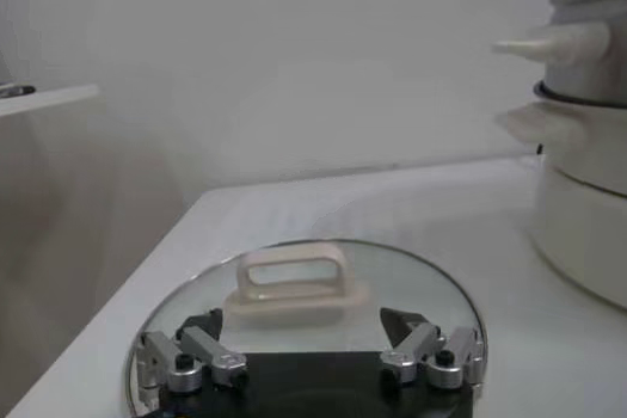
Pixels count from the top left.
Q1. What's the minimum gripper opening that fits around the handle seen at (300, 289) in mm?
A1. 45 mm

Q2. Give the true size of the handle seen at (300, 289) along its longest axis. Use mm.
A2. 89 mm

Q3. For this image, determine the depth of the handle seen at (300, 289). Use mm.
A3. 316 mm

